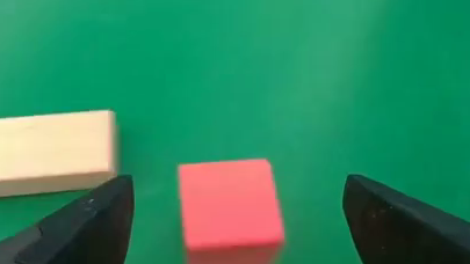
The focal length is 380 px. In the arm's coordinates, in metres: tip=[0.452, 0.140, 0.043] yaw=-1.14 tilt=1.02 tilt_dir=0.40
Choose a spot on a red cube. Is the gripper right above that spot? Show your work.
Red cube: at (232, 221)
Going straight down, the gripper lands at: (234, 215)
Error right in the image ≈ -0.001 m
Error up in the image ≈ -0.002 m
Image right, in the arm's axes = (cos(yaw), sin(yaw)) = (cos(-1.14), sin(-1.14)) = (0.418, -0.909)
Image up, in the arm's axes = (-sin(yaw), cos(yaw)) = (0.909, 0.418)
Move = error right × image right + error up × image up = -0.001 × (0.418, -0.909) + (-0.002) × (0.909, 0.418) = (-0.002, 0.000) m
Goal = tip + move = (0.452, 0.140) + (-0.002, 0.000) = (0.450, 0.140) m
Distance to move = √((-0.002)² + 0.000²) = 0.002 m
Lined up (within 0.02 m)? 0.002 < 0.02, so yes
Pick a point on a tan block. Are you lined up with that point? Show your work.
Tan block: at (42, 153)
Going straight down, the gripper lands at: (234, 215)
Error right in the image ≈ -0.072 m
Error up in the image ≈ 0.031 m
Image right, in the arm's axes = (cos(yaw), sin(yaw)) = (cos(-1.14), sin(-1.14)) = (0.418, -0.909)
Image up, in the arm's axes = (-sin(yaw), cos(yaw)) = (0.909, 0.418)
Move = error right × image right + error up × image up = -0.072 × (0.418, -0.909) + 0.031 × (0.909, 0.418) = (-0.002, 0.078) m
Goal = tip + move = (0.452, 0.140) + (-0.002, 0.078) = (0.450, 0.218) m
Distance to move = √((-0.002)² + 0.078²) = 0.078 m
Lined up (within 0.02 m)? 0.078 ≥ 0.02, so no
